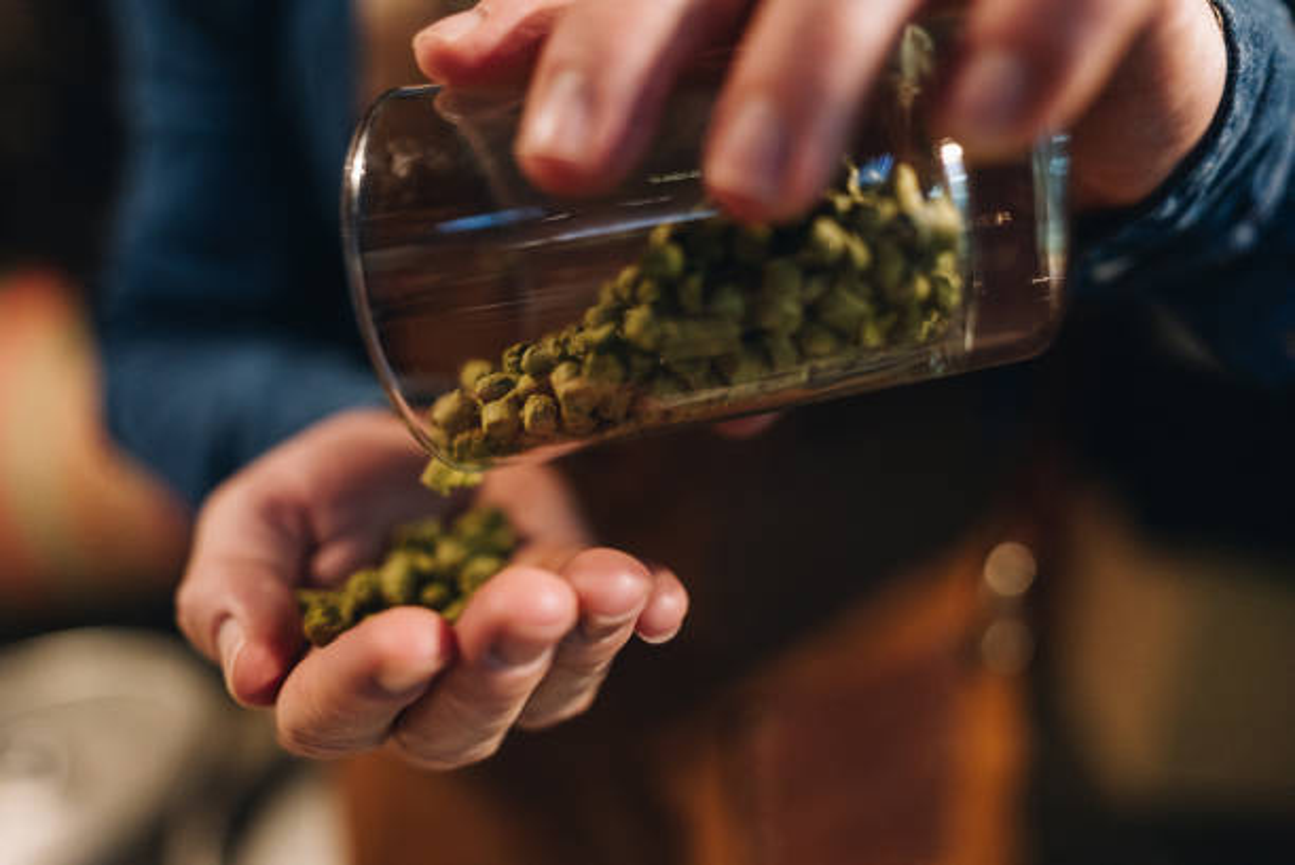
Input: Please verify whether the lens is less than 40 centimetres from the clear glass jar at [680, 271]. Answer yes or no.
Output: yes
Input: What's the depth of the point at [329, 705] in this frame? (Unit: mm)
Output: 196 millimetres
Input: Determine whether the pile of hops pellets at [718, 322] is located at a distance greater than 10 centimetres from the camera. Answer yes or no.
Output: yes
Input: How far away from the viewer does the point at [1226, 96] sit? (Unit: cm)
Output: 20 centimetres
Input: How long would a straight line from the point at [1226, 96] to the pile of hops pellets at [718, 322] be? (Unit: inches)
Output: 4 inches
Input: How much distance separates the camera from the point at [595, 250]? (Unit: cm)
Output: 20 centimetres
